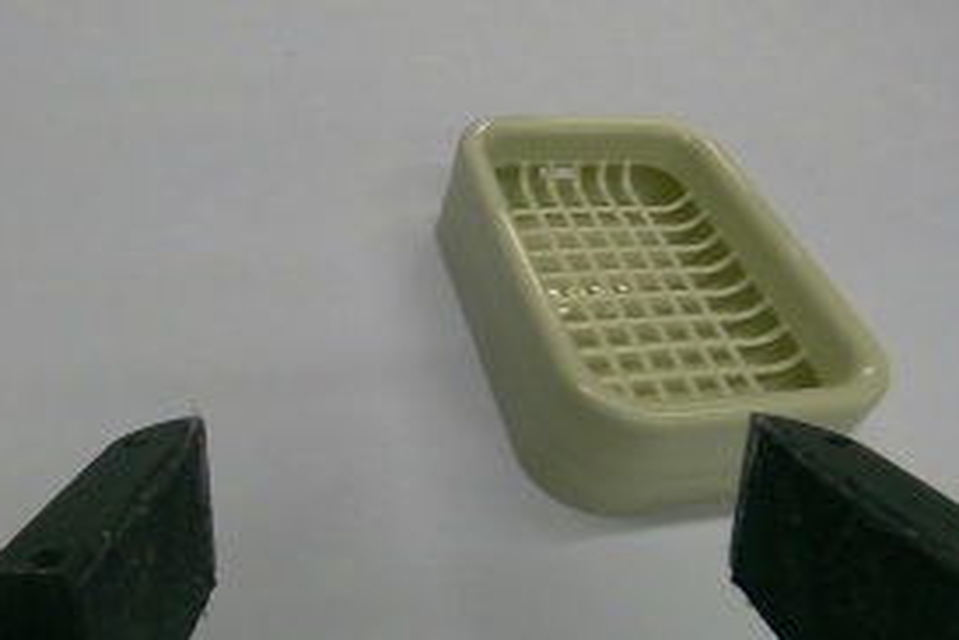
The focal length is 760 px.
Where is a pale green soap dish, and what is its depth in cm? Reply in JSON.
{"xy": [659, 320], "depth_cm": 20.0}
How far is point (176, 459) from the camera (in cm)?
8.7
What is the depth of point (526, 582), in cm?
16.8
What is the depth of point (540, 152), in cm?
23.1
